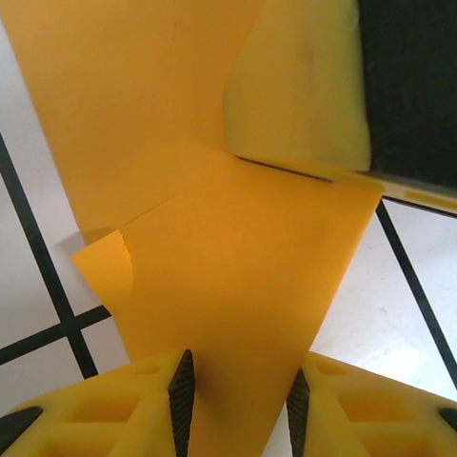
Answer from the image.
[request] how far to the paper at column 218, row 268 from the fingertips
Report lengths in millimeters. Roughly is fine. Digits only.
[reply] 26
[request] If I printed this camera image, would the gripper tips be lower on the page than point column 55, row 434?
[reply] no
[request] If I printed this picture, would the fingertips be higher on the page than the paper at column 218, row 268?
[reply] no
